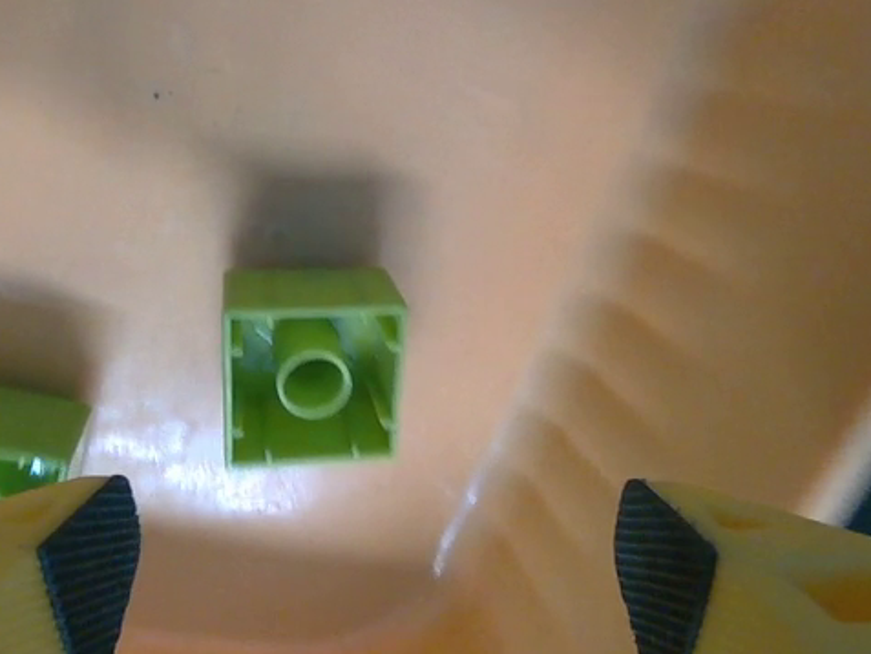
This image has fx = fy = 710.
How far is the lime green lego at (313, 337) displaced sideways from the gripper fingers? 1.1 centimeters left
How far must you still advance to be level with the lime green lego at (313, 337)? 3.8 centimeters
